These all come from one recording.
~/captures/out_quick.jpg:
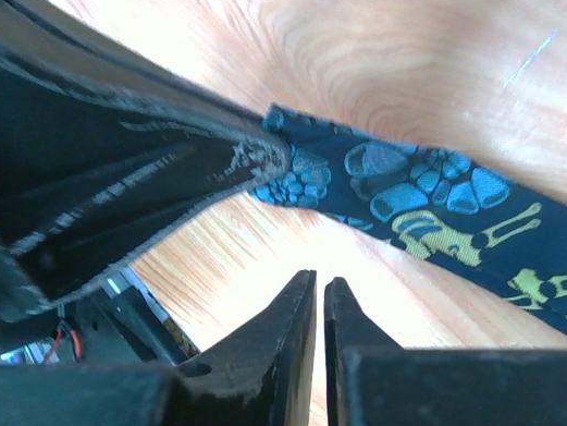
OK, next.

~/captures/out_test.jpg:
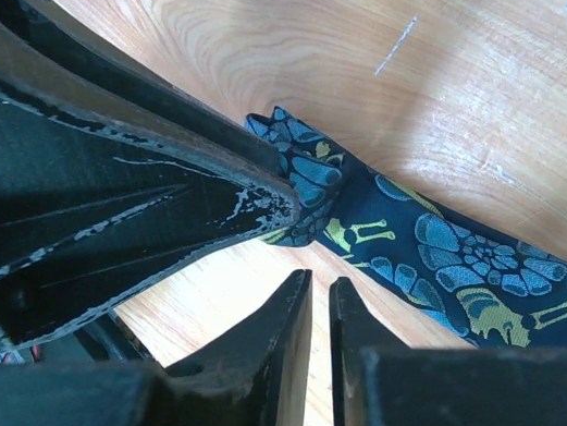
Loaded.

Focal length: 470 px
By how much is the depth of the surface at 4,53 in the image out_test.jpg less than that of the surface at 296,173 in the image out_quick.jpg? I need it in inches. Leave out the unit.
2.7
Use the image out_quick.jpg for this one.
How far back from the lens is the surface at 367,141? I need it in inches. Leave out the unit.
5.9
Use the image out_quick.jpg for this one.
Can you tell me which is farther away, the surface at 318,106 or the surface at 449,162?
surface at 318,106
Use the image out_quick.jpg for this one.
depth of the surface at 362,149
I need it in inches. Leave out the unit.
5.9
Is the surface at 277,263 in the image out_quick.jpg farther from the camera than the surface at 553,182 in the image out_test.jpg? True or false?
True
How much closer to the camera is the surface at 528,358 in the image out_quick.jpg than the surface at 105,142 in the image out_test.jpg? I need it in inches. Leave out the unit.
2.9
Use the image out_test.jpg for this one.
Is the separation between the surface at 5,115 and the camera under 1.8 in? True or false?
False
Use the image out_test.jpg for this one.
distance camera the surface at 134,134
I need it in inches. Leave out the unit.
4.0
